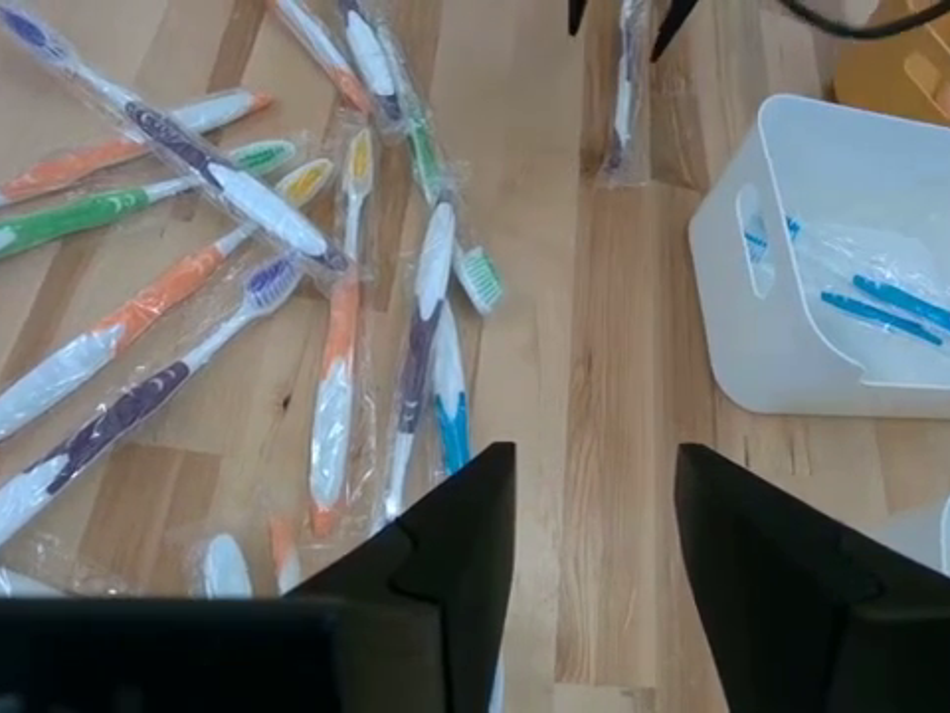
Query: Which side of the frame, left or right, holds the plastic-wrapped toothbrush located at column 252, row 201?
Result: Left.
Query: The plastic-wrapped toothbrush located at column 252, row 201 lands on which side, right or left, if the image is flipped side-to-side?
Result: Right.
